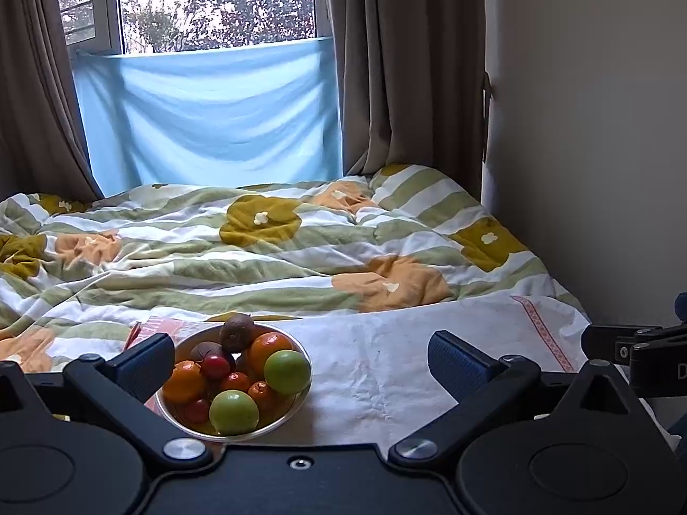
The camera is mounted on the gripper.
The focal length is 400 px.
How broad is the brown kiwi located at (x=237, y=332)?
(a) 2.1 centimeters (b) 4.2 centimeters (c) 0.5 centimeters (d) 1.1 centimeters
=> b
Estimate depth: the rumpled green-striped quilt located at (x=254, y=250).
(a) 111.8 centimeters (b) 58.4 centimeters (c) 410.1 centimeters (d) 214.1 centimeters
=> a
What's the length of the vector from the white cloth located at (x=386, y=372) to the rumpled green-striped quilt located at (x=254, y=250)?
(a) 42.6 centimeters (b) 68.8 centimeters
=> b
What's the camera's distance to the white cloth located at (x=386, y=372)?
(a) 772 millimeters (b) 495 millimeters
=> b
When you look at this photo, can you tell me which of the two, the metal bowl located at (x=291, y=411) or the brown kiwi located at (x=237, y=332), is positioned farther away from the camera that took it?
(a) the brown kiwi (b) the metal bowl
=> a
